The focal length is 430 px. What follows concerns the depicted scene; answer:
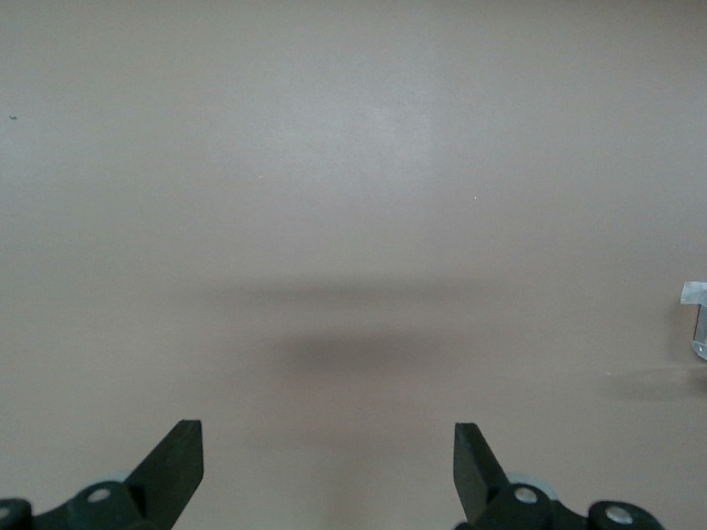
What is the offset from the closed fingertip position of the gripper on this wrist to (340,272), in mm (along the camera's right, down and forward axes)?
(-11, -59, 401)

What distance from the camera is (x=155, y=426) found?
1.971 ft

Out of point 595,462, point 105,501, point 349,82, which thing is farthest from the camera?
point 595,462

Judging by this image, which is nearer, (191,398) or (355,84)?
(355,84)

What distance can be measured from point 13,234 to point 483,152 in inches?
24.34

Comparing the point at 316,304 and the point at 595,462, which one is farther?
the point at 595,462

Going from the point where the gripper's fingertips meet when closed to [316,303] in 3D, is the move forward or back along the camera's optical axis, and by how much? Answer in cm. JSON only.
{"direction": "forward", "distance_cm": 40.8}

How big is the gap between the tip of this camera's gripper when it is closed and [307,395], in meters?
0.449

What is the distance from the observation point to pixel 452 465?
610mm

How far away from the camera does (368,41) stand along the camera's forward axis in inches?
20.40

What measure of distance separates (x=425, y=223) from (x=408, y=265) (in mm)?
59

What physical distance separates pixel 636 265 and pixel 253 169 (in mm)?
519

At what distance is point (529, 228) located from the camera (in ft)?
1.826

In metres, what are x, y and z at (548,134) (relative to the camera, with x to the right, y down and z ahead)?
(0.242, -0.171, 0.537)

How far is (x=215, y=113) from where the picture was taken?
1.744 ft

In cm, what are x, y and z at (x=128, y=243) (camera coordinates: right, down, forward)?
(-29.9, -3.5, 55.8)

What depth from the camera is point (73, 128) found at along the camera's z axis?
53.4 cm

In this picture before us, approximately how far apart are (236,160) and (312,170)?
0.096 m

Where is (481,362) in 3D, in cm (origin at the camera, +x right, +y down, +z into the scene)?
(17.0, 12.8, 58.7)

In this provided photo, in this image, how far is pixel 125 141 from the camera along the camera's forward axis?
21.14 inches

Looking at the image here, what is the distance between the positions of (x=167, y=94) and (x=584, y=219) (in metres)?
0.554

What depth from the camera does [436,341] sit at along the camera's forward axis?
0.582 m

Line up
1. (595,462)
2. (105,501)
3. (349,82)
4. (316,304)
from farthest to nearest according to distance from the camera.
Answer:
(595,462) > (316,304) > (349,82) > (105,501)

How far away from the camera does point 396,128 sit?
0.535 metres

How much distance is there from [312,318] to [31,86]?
17.82 inches

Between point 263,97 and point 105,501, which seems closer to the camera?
point 105,501

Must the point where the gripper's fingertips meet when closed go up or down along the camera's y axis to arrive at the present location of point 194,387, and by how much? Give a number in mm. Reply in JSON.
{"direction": "down", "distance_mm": 101}
